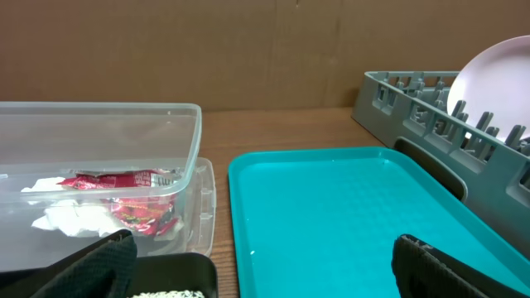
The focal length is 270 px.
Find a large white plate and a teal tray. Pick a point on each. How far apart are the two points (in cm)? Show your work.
Large white plate: pixel (492, 82), depth ≈ 48.6 cm
Teal tray: pixel (326, 203), depth ≈ 36.0 cm
Difference in the image plane ≈ 38.5 cm
Depth difference = 48.6 - 36.0 = 12.6 cm
Straight-line distance = √(difference in the image plane² + depth difference²) = √(38.5² + 12.6²) = 40.5 cm
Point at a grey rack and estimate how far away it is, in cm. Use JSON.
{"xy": [400, 108], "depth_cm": 48.1}
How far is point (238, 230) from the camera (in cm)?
30.0
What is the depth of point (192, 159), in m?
0.249
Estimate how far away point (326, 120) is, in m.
0.601
